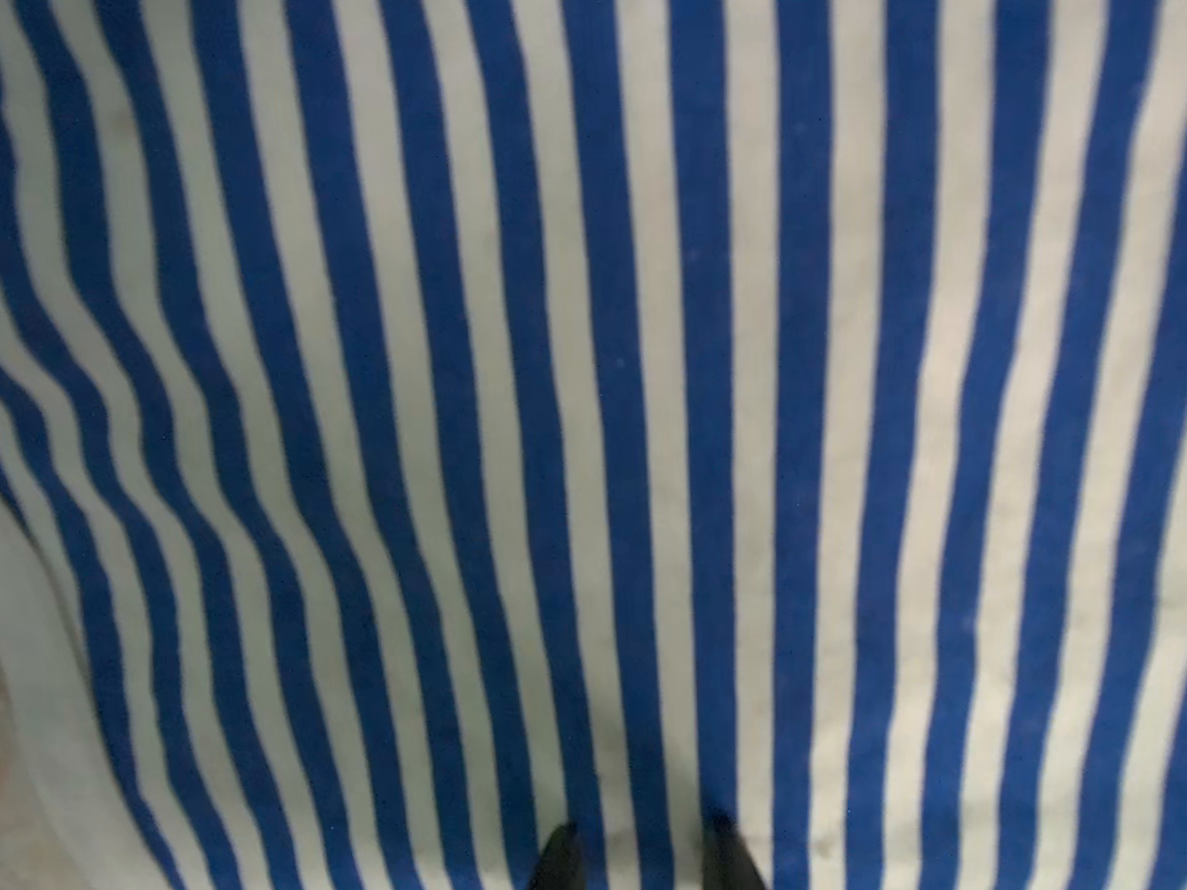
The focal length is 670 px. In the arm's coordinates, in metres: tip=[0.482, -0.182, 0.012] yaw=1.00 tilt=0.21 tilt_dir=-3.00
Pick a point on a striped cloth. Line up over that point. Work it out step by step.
Striped cloth: at (811, 346)
Going straight down, the gripper lands at: (636, 824)
Offset right in the picture ~ 0.019 m
Offset up in the picture ~ 0.066 m
Picture right, in the arm's axes = (cos(yaw), sin(yaw)) = (cos(1.00), sin(1.00)) = (0.540, 0.841)
Picture up, in the arm's axes = (-sin(yaw), cos(yaw)) = (-0.841, 0.540)
Move = offset right * picture right + offset up * picture up = 0.019 * (0.540, 0.841) + 0.066 * (-0.841, 0.540) = (-0.045, 0.052) m
New position = tip + move = (0.482, -0.182) + (-0.045, 0.052) = (0.437, -0.130) m
Distance to move = sqrt((-0.045)**2 + 0.052**2) = 0.069 m
Lined up before moving (within 0.02 m)? 0.069 >= 0.02, so no
